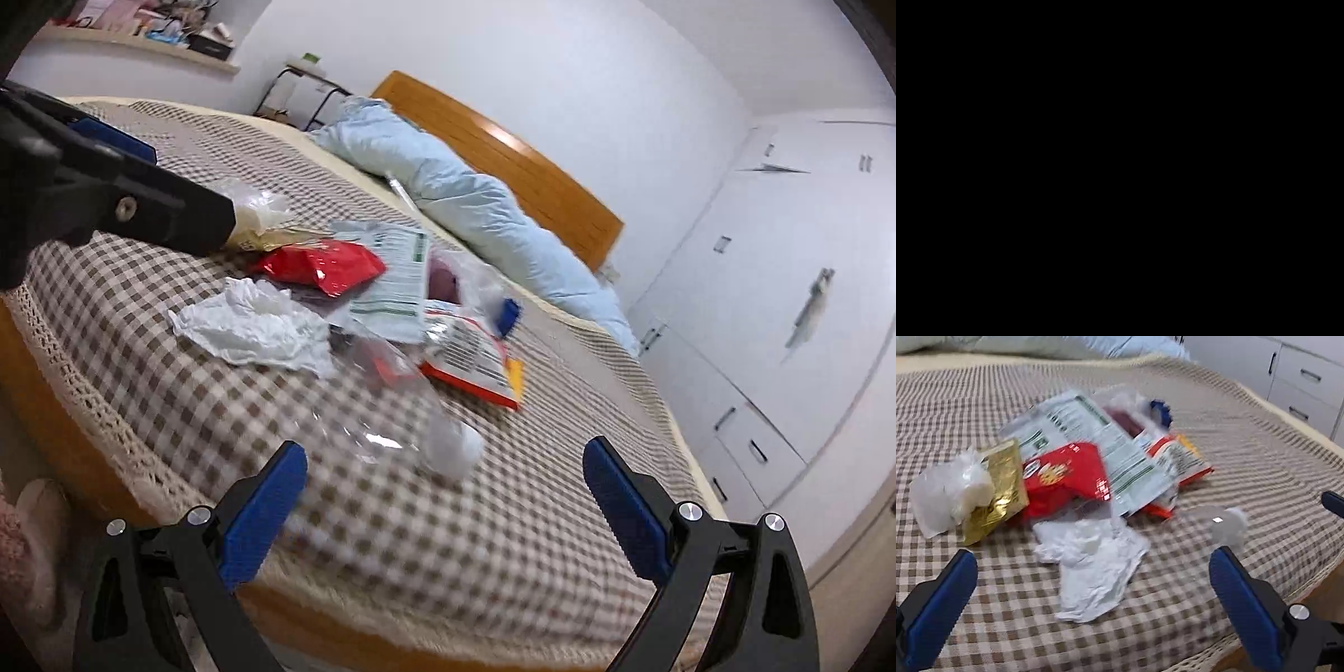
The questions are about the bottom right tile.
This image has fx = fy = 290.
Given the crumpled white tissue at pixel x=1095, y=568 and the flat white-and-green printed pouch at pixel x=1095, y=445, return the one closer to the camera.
the crumpled white tissue

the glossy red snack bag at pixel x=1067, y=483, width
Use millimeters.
69 millimeters

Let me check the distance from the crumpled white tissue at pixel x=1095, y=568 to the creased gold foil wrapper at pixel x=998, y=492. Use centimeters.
10.5 centimeters

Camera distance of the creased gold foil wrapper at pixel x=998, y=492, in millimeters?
236 millimeters

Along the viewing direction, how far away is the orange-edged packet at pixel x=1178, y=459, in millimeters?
295 millimeters

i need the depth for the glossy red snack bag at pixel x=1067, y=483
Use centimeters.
22.8 centimeters

